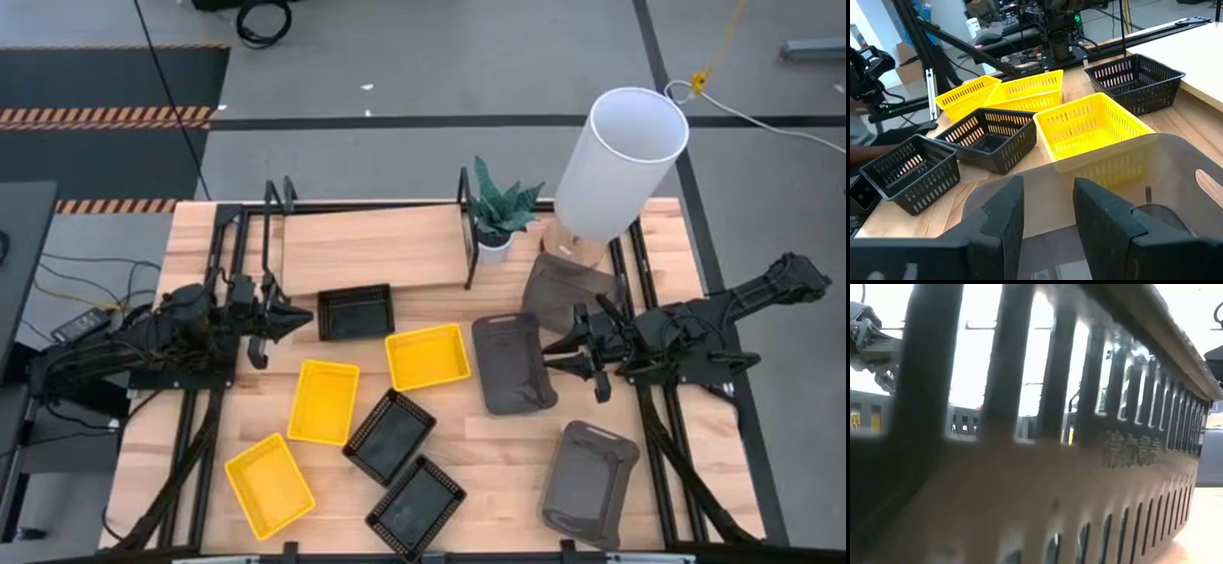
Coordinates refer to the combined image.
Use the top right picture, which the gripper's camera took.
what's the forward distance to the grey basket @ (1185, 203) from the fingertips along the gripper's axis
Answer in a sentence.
Ignoring sideways offset, the grey basket @ (1185, 203) is ahead of the fingertips along the approach axis by 10.7 cm.

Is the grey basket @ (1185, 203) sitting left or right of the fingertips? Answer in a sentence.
Relative to the end effector, the grey basket @ (1185, 203) falls on the right.

